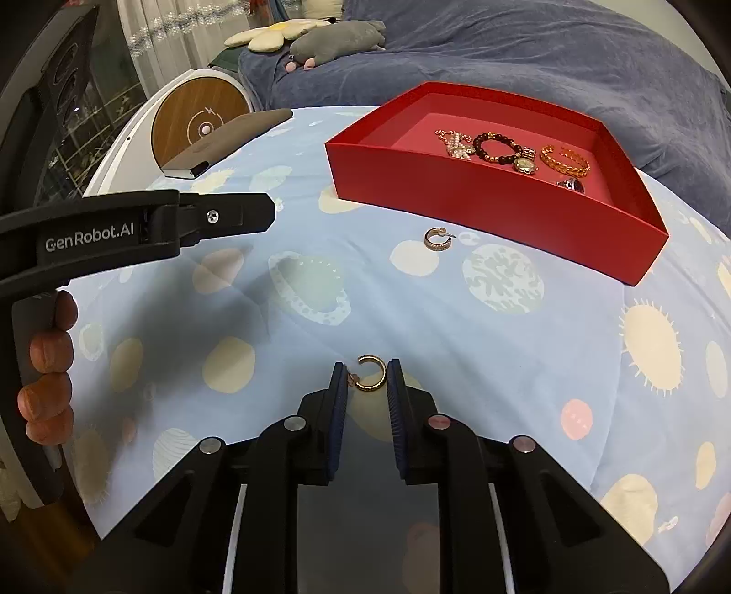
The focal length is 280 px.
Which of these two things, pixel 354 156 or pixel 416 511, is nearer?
pixel 416 511

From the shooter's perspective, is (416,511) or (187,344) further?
(187,344)

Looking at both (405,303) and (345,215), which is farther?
(345,215)

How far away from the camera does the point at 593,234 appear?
0.410ft

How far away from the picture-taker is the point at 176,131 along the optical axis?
0.699 meters

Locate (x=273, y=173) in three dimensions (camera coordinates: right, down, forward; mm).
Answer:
(-98, -132, 269)

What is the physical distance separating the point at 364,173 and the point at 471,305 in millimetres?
114

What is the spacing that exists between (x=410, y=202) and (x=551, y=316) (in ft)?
0.387

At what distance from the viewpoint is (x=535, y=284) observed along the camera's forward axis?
0.143m

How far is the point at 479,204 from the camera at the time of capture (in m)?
0.158

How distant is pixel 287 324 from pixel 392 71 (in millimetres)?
876

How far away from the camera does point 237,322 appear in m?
0.157

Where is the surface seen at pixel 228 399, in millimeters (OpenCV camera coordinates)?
(-72, 53, 127)

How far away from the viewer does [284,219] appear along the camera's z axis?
21.2 cm

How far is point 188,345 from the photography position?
151 millimetres

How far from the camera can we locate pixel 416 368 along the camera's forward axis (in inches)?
4.96

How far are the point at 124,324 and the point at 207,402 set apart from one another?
0.132 meters

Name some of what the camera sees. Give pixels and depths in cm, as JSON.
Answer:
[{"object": "tray", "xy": [480, 205], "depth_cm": 15.8}]
